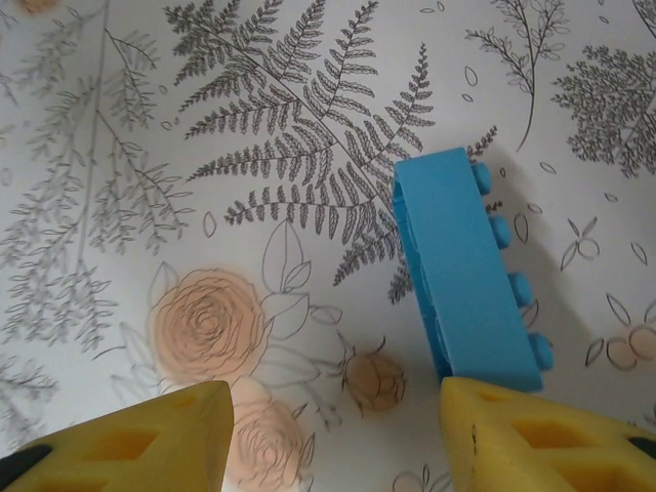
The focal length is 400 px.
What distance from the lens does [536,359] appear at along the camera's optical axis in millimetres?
93

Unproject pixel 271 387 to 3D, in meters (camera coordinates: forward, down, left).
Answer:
(0.127, 0.045, 0.019)

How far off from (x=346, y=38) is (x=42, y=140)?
0.130m

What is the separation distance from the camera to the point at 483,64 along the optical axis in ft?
0.484

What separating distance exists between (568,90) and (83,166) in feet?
0.604

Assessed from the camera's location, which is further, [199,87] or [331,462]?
[199,87]

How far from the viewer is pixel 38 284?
0.476 feet

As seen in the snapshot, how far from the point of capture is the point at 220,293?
136 mm

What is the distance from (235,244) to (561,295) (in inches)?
4.24

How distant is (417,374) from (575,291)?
0.183 ft

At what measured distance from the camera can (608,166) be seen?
13.2 cm

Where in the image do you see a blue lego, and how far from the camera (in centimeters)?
[466, 272], 9.8 centimeters

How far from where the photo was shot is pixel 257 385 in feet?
0.417

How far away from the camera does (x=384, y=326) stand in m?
0.127

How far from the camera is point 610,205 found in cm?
12.9

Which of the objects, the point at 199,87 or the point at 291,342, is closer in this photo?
the point at 291,342

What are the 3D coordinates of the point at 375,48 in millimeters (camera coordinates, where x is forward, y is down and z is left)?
(154, -76, -17)

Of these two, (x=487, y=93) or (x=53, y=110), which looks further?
(x=53, y=110)
